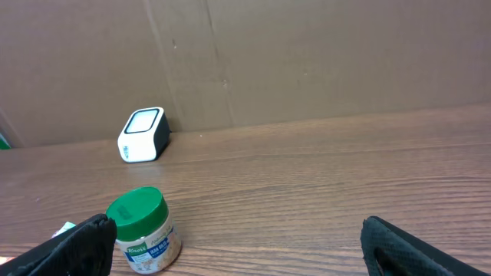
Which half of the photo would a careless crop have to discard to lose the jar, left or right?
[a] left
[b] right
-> [a]
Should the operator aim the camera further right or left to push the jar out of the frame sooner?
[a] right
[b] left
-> [a]
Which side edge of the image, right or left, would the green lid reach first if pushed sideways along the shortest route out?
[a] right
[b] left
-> [b]
